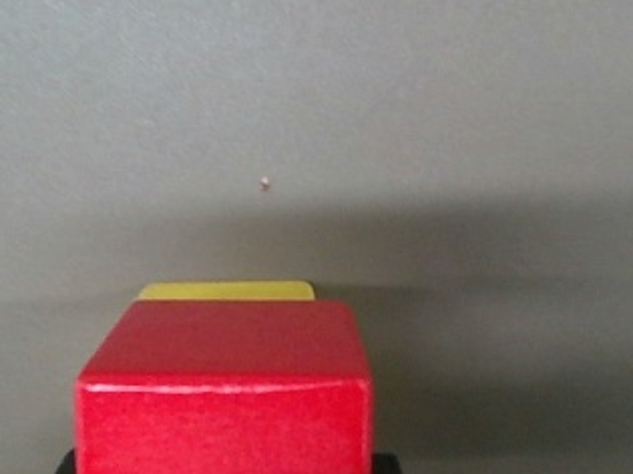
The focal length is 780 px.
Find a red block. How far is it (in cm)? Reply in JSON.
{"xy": [222, 410], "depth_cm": 13.5}
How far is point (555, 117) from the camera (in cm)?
23.0
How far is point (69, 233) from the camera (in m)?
0.234
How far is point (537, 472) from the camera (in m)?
0.242
